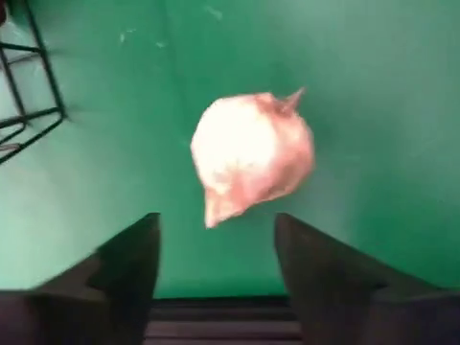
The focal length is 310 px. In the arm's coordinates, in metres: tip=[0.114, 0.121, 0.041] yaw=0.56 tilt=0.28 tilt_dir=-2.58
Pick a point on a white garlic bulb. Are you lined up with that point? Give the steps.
White garlic bulb: pixel (254, 157)
Spot straight below the gripper: (240, 183)
Error right in the picture ≈ 0.009 m
Error up in the picture ≈ 0.026 m
Picture right, in the arm's axes = (cos(yaw), sin(yaw)) = (cos(0.56), sin(0.56)) = (0.847, 0.531)
Picture up, in the arm's axes = (-sin(yaw), cos(yaw)) = (-0.531, 0.847)
Move = error right × picture right + error up × picture up = 0.009 × (0.847, 0.531) + 0.026 × (-0.531, 0.847) = (-0.006, 0.027) m
New position = tip + move = (0.114, 0.121) + (-0.006, 0.027) = (0.108, 0.148) m
Length of the move = √((-0.006)² + 0.027²) = 0.028 m
Lined up (within 0.02 m)? 0.028 ≥ 0.02, so no
